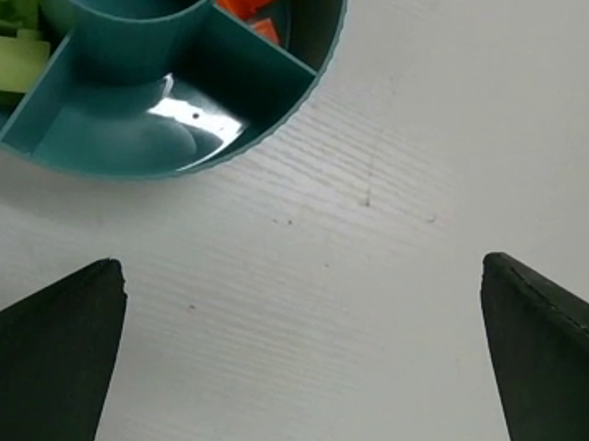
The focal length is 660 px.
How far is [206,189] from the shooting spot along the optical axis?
307 mm

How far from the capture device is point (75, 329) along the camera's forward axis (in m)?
0.122

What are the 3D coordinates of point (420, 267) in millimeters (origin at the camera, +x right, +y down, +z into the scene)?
(65, 24, 338)

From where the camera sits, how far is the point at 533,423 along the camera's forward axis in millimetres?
112

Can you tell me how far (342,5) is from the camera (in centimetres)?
22.3

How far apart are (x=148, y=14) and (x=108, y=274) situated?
16.3 centimetres

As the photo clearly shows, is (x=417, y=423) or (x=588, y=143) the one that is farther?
(x=588, y=143)

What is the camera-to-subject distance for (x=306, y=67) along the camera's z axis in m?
0.218

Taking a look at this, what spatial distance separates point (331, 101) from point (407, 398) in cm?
15.6

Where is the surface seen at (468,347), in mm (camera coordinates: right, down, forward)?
(93, 67, 347)

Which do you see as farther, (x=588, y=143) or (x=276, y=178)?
(x=588, y=143)

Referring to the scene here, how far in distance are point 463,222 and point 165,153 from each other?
16.0cm

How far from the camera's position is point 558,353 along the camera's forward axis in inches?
3.87

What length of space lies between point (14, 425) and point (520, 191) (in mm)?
307

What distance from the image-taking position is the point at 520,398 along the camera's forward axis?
4.69 inches

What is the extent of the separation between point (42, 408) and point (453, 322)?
0.267m

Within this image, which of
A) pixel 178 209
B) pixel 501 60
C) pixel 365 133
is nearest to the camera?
pixel 178 209

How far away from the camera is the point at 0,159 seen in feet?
0.926

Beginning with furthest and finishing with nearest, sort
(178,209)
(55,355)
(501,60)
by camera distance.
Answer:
(501,60)
(178,209)
(55,355)

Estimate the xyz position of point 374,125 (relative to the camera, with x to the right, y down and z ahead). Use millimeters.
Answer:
(41, -48, 329)

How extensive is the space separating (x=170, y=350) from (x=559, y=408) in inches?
9.01

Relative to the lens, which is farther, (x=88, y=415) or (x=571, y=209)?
(x=571, y=209)

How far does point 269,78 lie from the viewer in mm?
238
